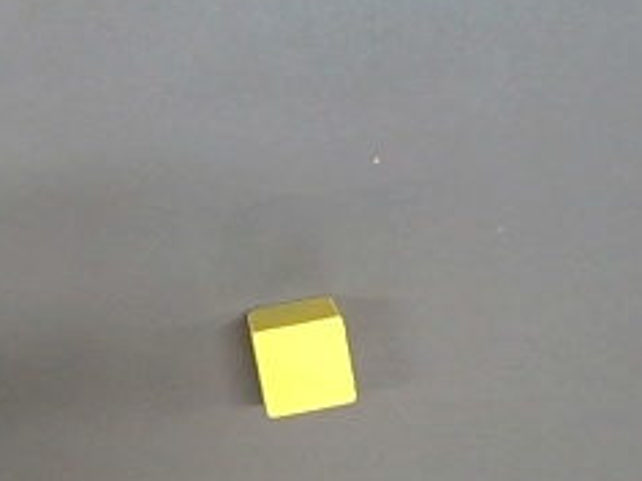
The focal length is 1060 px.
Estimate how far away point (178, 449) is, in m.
0.63
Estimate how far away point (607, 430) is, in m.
0.62
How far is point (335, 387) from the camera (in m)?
0.57
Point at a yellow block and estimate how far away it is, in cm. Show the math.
Pixel: (297, 341)
Edges: (291, 302), (313, 408)
Size in pixels = sqrt((313 - 291)^2 + (408 - 302)^2) = 108 px
True size ≈ 6.0 cm
Depth = focal length * true size / size in pixels = 1060 * 6.0 / 108 = 58.9 cm
